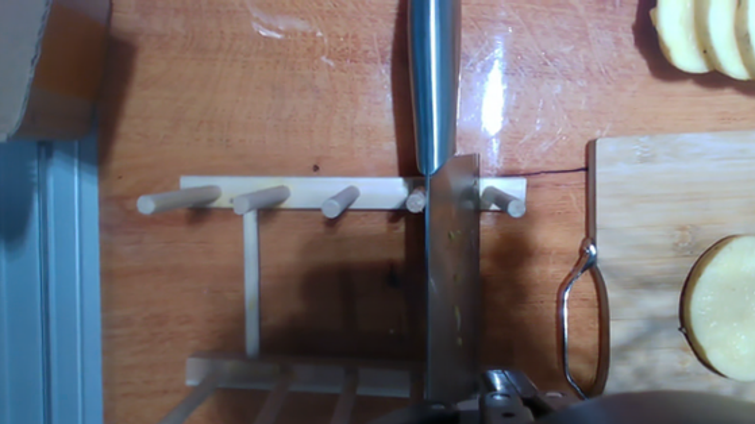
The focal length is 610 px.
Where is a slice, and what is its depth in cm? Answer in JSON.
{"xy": [738, 295], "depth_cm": 35.9}
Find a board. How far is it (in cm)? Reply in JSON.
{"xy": [690, 189], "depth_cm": 36.5}
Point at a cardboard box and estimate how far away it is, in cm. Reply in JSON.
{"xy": [33, 41], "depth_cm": 25.4}
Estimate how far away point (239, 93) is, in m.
0.383
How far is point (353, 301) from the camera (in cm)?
39.7
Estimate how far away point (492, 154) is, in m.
0.383
